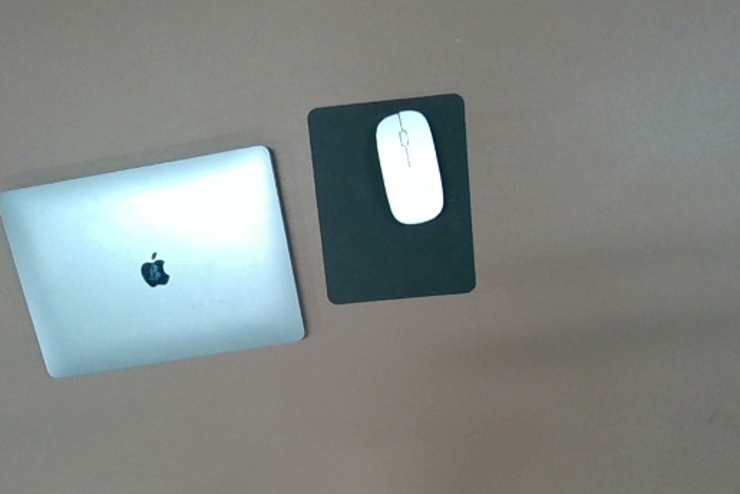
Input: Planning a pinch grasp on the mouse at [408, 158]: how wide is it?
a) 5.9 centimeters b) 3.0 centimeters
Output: a
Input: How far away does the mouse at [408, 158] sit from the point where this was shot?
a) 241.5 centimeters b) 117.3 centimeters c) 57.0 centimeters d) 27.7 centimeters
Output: c
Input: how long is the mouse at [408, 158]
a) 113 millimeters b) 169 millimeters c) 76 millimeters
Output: a
